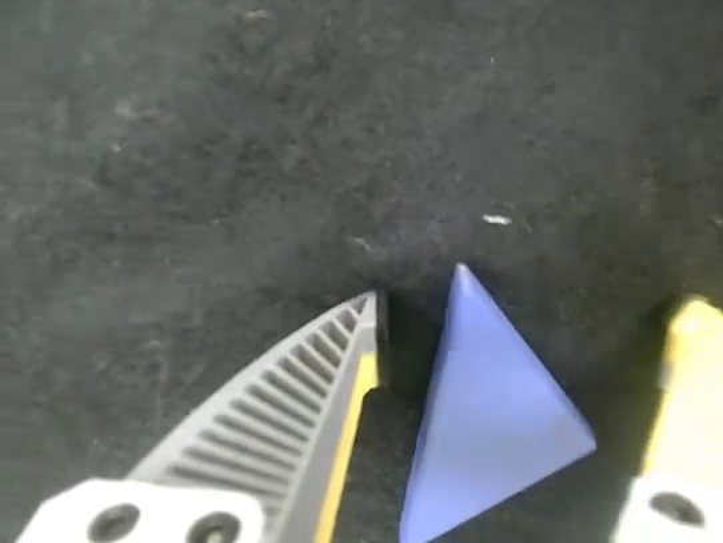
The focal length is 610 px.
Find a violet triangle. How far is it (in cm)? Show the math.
Location: (488, 418)
Edge pixels: (426, 402), (595, 439)
Apparent size = √((595 - 426)² + (439 - 402)²) = 173 px
Real size ≈ 3.6 cm
Distance from the camera = focal length · real size / apparent size = 610 · 3.6 / 173 = 12.7 cm
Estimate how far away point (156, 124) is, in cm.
9.4
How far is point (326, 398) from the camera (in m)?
0.096
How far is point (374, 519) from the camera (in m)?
0.129
